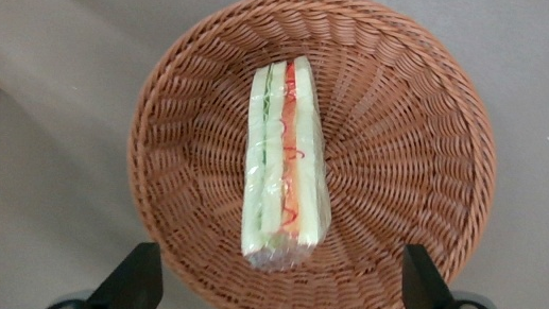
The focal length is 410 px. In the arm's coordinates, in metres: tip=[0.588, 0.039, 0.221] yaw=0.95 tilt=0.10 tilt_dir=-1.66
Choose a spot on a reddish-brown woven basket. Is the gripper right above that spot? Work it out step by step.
Reddish-brown woven basket: at (399, 124)
Going straight down, the gripper lands at: (312, 156)
Gap right in the picture ~ 0.069 m
Gap up in the picture ~ 0.004 m
Picture right, in the arm's axes = (cos(yaw), sin(yaw)) = (cos(0.95), sin(0.95)) = (0.582, 0.813)
Picture up, in the arm's axes = (-sin(yaw), cos(yaw)) = (-0.813, 0.582)
Move = gap right * picture right + gap up * picture up = 0.069 * (0.582, 0.813) + 0.004 * (-0.813, 0.582) = (0.037, 0.058) m
Goal = tip + move = (0.588, 0.039) + (0.037, 0.058) = (0.625, 0.097) m
Length of the move = sqrt(0.037**2 + 0.058**2) = 0.069 m
Lined up (within 0.02 m)? 0.069 >= 0.02, so no
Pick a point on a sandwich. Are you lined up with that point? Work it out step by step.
Sandwich: at (284, 164)
Going straight down, the gripper lands at: (312, 156)
Gap right in the picture ~ -0.018 m
Gap up in the picture ~ -0.003 m
Picture right, in the arm's axes = (cos(yaw), sin(yaw)) = (cos(0.95), sin(0.95)) = (0.582, 0.813)
Picture up, in the arm's axes = (-sin(yaw), cos(yaw)) = (-0.813, 0.582)
Move = gap right * picture right + gap up * picture up = -0.018 * (0.582, 0.813) + (-0.003) * (-0.813, 0.582) = (-0.008, -0.016) m
Goal = tip + move = (0.588, 0.039) + (-0.008, -0.016) = (0.580, 0.023) m
Length of the move = sqrt((-0.008)**2 + (-0.016)**2) = 0.018 m
Lined up (within 0.02 m)? 0.018 < 0.02, so yes
